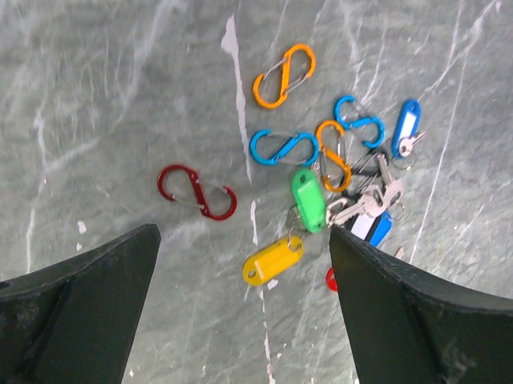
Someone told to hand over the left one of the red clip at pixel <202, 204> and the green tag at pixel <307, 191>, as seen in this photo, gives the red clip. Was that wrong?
no
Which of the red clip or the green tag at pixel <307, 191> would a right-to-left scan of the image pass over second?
the red clip
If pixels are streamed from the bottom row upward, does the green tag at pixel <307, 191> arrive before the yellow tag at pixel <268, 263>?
no
